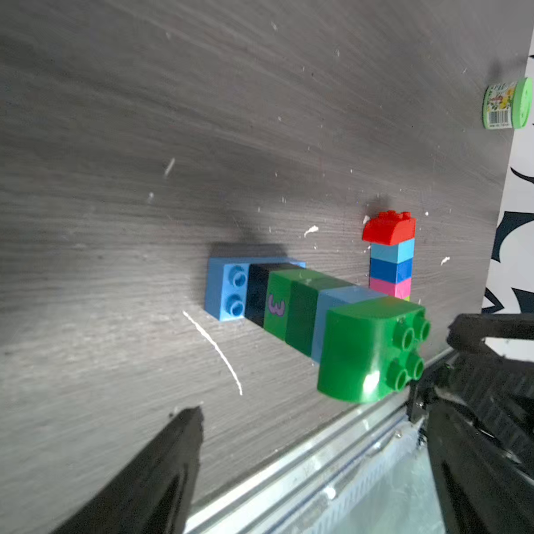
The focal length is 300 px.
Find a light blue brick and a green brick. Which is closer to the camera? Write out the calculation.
Light blue brick: at (400, 252), depth ≈ 28.2 cm
Green brick: at (376, 330), depth ≈ 11.0 cm
Comparison: 11.0 < 28.2
Answer: green brick
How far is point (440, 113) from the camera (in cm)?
36.8
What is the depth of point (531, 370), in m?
0.109
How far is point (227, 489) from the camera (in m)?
0.218
